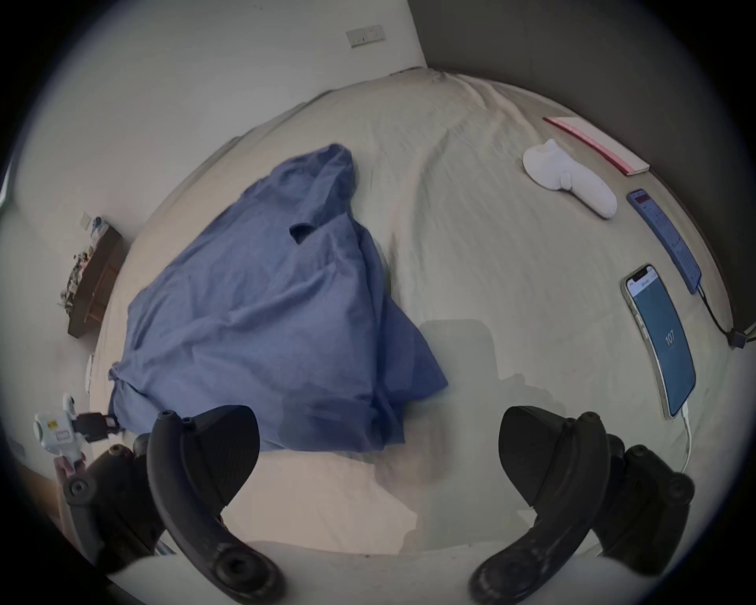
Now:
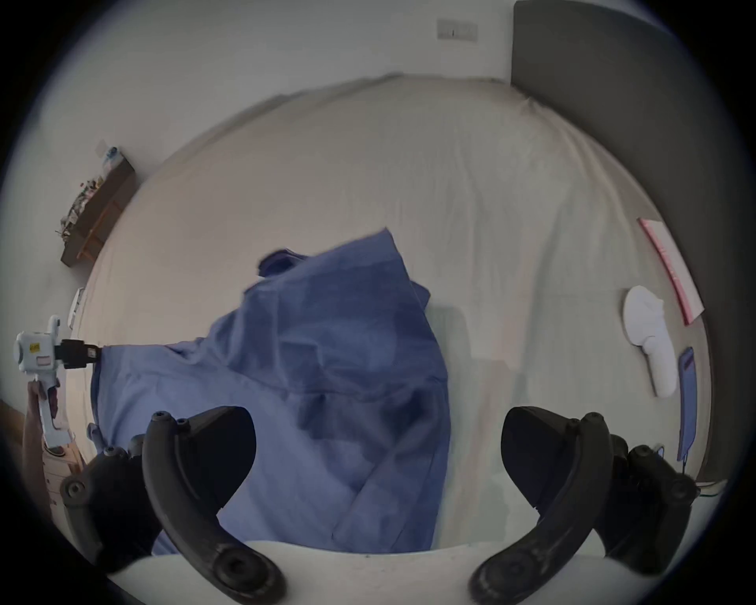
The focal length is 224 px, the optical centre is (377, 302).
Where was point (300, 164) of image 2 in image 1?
[261, 171]
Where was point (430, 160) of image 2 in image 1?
[349, 137]
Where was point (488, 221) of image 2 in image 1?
[387, 153]
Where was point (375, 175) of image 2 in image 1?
hidden
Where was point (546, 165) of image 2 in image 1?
[444, 110]
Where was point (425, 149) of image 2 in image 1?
[346, 133]
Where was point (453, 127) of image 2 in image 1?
[369, 113]
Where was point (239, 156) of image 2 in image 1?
[216, 185]
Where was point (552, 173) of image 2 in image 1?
[448, 112]
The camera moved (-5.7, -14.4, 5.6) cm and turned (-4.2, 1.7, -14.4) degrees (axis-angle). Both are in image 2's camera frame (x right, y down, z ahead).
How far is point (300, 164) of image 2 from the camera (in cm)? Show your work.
In image 1: (261, 171)
Lens distortion: too large to triangulate
Estimated depth ≈ 31.1 cm
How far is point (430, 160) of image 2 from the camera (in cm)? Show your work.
In image 1: (349, 137)
Lens distortion: too large to triangulate
Estimated depth ≈ 27.2 cm
